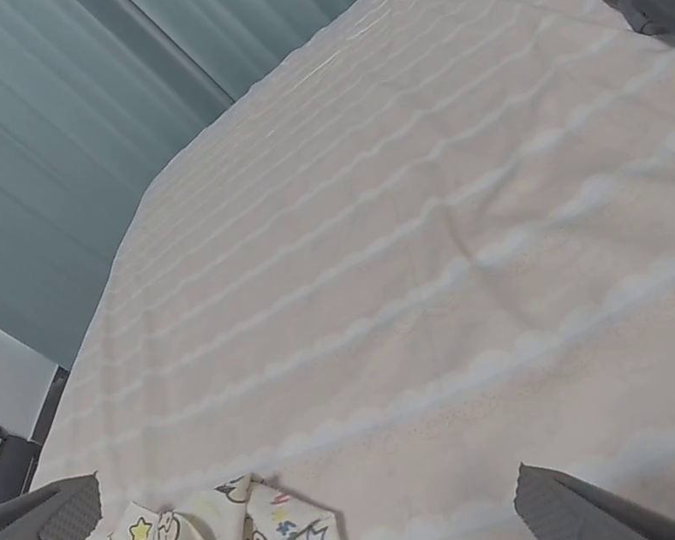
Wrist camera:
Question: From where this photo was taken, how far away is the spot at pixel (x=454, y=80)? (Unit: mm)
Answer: It's roughly 465 mm from the lens.

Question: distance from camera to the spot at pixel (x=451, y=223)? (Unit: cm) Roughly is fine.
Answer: 34 cm or so.

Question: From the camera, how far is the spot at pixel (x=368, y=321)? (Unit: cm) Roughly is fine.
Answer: Looks like 33 cm.

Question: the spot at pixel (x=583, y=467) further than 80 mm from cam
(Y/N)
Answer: Y

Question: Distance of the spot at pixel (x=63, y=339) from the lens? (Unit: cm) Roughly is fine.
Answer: About 196 cm from the camera.

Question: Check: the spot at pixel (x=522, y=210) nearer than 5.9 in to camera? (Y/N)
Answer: N

